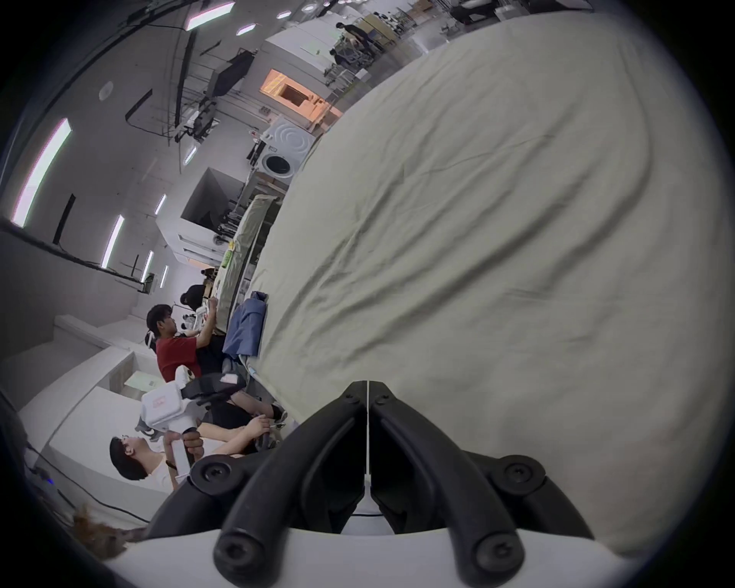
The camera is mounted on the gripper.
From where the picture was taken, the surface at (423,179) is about 26.4cm away.
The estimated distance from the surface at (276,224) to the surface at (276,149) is 203.7cm.
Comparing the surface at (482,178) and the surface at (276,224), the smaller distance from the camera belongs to the surface at (482,178).
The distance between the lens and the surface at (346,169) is 47.7cm.
